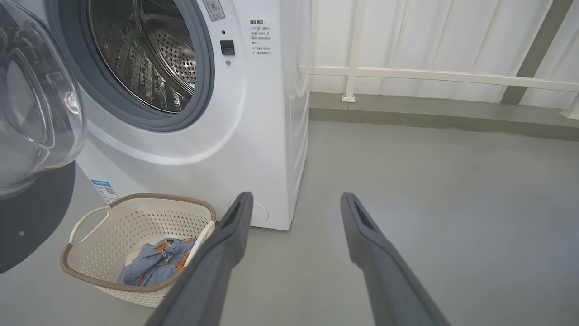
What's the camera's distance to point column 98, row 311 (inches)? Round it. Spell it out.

Seventeen inches

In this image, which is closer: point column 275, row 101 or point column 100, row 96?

Point column 275, row 101

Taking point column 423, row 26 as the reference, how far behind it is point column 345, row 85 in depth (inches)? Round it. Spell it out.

Eight inches

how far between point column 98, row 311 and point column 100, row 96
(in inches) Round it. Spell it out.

Seventeen inches

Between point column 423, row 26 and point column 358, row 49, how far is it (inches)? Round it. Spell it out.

Eleven inches

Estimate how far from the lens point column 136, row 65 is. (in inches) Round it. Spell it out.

Twenty-one inches

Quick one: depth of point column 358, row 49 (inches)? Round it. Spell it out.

Thirty-eight inches

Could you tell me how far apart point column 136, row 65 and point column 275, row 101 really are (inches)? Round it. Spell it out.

Sixteen inches

